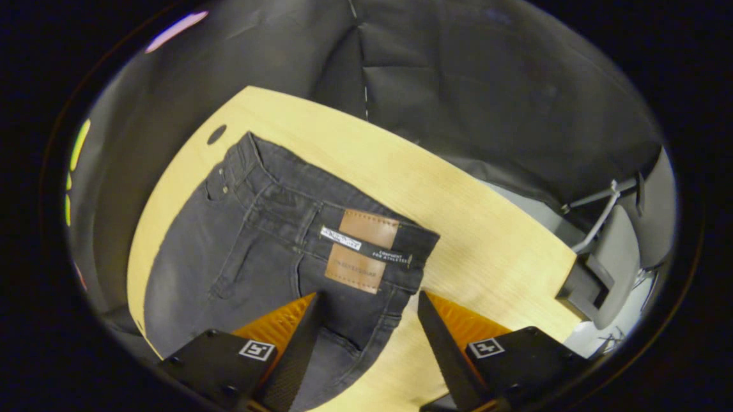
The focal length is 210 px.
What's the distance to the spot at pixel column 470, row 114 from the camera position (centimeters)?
about 65.1 cm

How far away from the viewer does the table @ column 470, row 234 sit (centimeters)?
about 15.8 cm

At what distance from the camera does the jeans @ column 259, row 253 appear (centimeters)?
about 18.2 cm

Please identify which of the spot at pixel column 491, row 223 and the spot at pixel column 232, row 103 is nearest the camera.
the spot at pixel column 491, row 223

